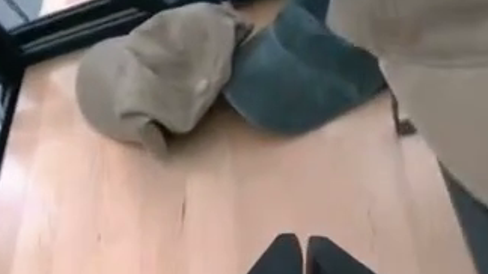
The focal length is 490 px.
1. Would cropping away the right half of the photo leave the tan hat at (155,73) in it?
Yes.
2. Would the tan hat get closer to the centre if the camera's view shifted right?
No.
